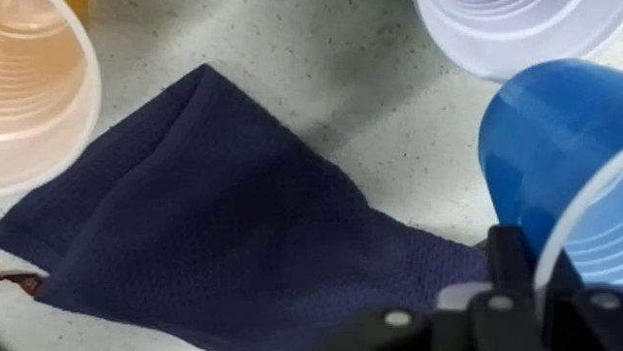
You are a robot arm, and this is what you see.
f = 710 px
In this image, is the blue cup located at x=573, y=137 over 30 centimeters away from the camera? no
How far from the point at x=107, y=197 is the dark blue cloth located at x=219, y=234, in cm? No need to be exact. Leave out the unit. 6
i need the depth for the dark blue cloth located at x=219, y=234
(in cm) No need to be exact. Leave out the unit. 41
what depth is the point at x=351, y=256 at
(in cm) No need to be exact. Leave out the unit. 42
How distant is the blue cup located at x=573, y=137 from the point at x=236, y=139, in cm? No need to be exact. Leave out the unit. 24
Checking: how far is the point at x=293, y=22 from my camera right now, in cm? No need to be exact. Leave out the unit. 37
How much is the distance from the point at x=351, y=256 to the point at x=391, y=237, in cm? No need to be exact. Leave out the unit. 3
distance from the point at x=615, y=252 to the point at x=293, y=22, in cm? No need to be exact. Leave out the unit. 21
